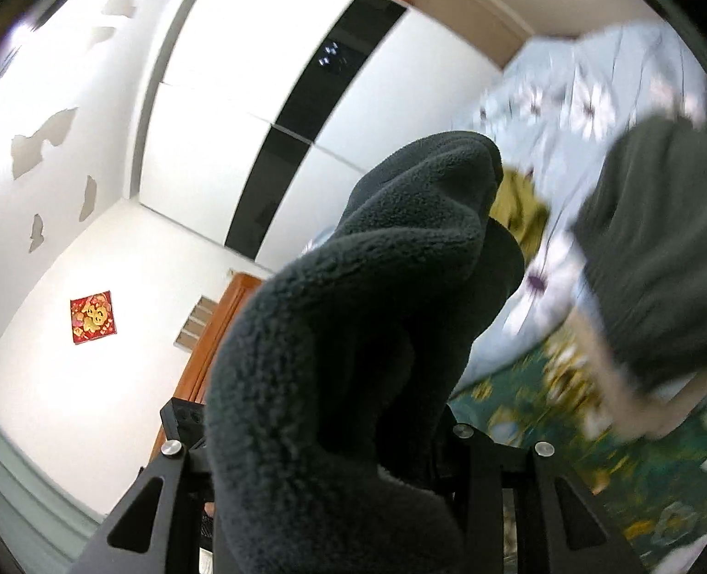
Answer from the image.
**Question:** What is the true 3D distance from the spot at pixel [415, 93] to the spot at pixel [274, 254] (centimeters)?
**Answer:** approx 141.2 centimeters

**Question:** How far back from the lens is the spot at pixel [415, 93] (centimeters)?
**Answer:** Looks like 115.1 centimeters.

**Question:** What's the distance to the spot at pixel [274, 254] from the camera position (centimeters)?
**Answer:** The depth is 196.3 centimeters.

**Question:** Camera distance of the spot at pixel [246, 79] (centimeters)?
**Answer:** It's about 116.0 centimeters away.

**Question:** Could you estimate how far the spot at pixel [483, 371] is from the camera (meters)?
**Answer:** Approximately 0.443 meters.

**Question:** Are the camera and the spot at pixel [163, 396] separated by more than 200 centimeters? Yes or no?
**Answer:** no

